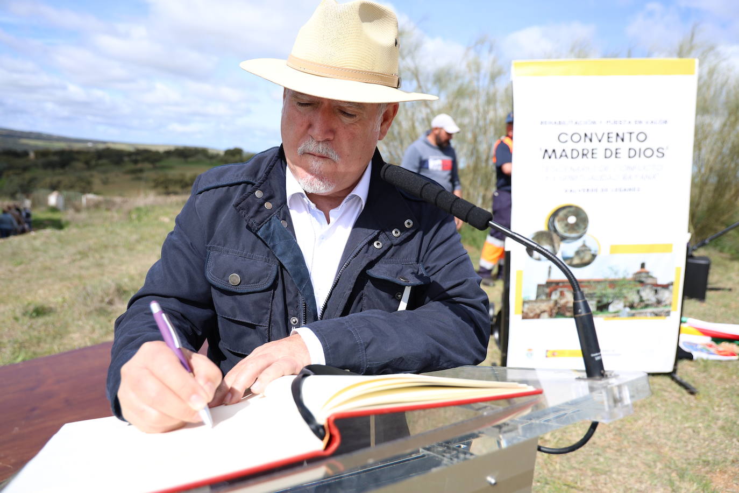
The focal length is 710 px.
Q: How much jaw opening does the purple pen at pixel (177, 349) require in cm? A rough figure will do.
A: The physical width of the purple pen at pixel (177, 349) comes out to 1 cm.
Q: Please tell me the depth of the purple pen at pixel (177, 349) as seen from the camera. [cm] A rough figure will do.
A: By my estimate, the purple pen at pixel (177, 349) is 72 cm from the camera.
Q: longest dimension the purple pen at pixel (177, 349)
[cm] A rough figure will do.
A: The longest side of the purple pen at pixel (177, 349) is approximately 14 cm.
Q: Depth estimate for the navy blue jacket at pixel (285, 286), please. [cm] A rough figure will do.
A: By my estimate, the navy blue jacket at pixel (285, 286) is 103 cm from the camera.
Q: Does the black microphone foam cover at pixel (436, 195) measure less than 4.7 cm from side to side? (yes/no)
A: yes
